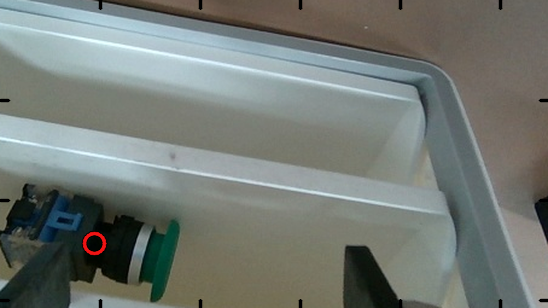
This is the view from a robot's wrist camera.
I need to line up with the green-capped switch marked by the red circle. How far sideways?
5.5cm to the left or so.

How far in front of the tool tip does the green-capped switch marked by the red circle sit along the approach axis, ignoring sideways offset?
I'd say 5.0cm.

